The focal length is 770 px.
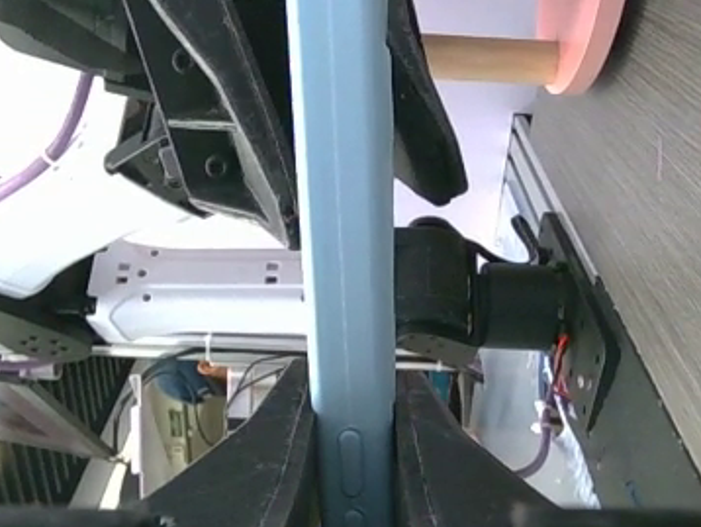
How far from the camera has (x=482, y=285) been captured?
53.2 centimetres

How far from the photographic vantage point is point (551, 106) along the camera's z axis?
65.4 cm

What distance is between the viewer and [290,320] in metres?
0.53

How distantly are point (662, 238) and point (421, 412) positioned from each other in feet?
1.08

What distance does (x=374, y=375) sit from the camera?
0.358 feet

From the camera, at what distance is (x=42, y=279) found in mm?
480

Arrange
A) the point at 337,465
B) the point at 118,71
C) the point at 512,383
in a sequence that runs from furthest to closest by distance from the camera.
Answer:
the point at 512,383
the point at 118,71
the point at 337,465

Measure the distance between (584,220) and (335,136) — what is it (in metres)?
0.47

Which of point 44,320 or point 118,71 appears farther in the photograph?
point 44,320

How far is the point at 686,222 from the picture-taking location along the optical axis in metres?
0.37

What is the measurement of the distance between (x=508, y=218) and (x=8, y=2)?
60.6 centimetres

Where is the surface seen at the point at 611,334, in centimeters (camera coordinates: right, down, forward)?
(16.0, 4.3, 46.2)

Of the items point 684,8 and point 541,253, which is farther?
point 541,253

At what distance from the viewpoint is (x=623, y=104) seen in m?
0.47

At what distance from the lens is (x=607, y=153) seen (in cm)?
49.6

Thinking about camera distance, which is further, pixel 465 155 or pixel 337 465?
pixel 465 155

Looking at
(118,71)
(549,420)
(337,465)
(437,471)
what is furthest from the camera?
(549,420)

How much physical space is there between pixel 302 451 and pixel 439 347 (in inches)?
16.78

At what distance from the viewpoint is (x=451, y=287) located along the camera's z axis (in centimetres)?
51.2

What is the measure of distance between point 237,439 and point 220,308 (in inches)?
16.85

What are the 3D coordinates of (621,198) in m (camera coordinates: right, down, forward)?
(0.166, -0.039, 0.465)

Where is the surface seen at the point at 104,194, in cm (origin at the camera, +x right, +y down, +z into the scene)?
(-12.5, -3.5, 39.5)

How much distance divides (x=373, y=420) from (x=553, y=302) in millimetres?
437
